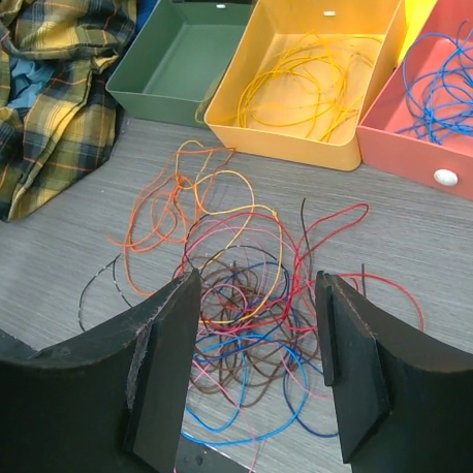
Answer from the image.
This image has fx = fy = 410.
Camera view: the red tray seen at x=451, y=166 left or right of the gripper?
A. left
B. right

B. right

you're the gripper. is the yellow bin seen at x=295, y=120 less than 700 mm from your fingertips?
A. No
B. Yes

B. Yes

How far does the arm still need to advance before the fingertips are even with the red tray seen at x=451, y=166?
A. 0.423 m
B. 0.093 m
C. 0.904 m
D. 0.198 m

D. 0.198 m

